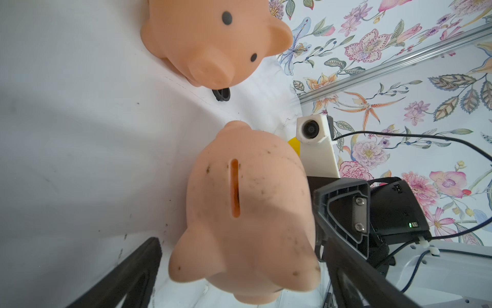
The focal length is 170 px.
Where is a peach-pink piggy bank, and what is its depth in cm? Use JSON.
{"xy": [245, 245], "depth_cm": 9.5}
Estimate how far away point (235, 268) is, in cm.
9.5
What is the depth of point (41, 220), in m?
0.081
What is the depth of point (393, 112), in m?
0.715
